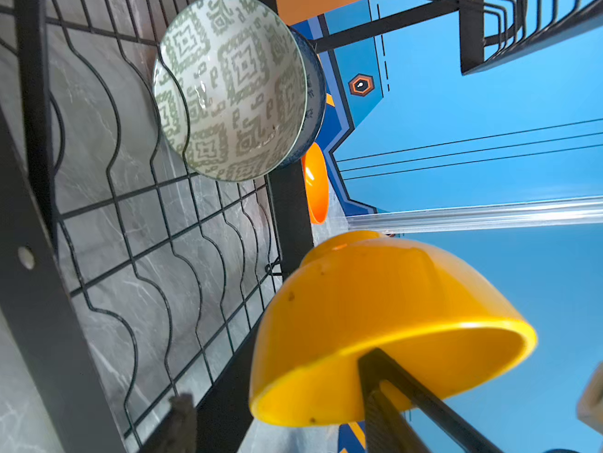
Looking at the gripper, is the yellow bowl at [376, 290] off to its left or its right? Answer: Right.
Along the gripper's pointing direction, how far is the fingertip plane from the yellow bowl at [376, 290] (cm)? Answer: 1.8 centimeters.
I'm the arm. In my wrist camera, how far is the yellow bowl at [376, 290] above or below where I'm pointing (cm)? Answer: Up by 2.9 centimeters.
